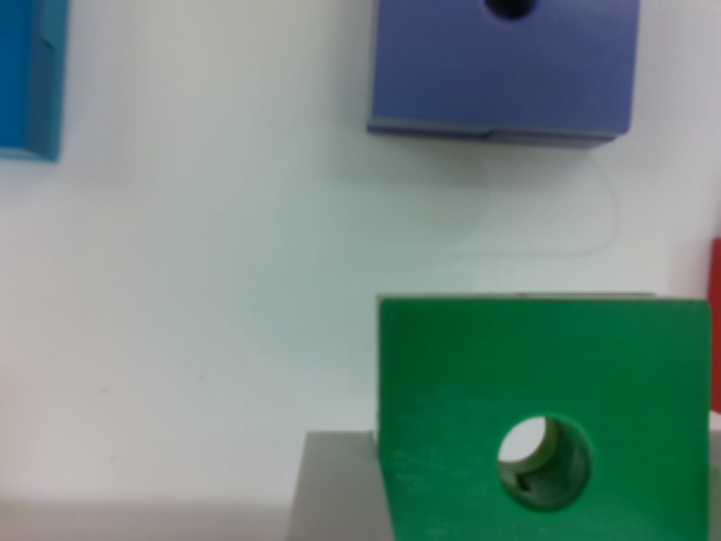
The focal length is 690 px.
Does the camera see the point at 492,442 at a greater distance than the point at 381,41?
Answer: no
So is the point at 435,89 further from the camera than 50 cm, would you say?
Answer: no
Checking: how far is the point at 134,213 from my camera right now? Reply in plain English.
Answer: Maybe 23.0 cm.
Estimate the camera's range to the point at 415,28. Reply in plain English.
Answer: It's roughly 20.3 cm from the lens.
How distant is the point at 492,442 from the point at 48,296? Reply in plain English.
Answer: They're about 17.6 cm apart.
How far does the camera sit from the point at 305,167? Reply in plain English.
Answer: I'd say 23.2 cm.
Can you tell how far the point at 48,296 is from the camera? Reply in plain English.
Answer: Estimated at 23.0 cm.
